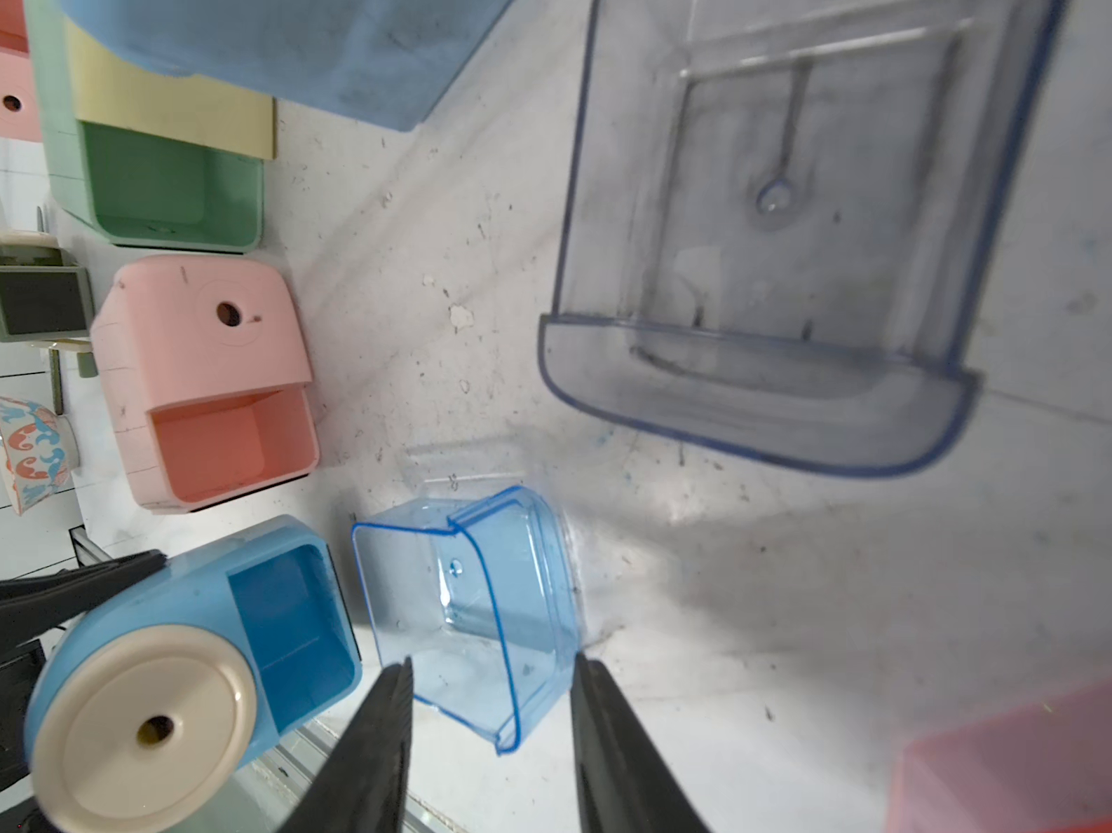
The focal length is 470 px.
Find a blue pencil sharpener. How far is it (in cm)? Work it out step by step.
Position in the image: (217, 655)
Opposite edges: (120, 594), (248, 761)
Size in the image = sqrt((248 - 120)^2 + (761 - 594)^2) = 210 px
Real size: about 6.1 cm
Depth = focal length * real size / size in the image = 470 * 6.1 / 210 = 13.7 cm
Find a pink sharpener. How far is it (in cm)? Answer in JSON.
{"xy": [198, 340], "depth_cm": 15.2}
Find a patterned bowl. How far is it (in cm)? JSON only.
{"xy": [30, 436], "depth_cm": 45.3}
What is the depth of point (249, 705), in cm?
14.3
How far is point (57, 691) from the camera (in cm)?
12.1
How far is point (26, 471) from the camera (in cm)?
45.0
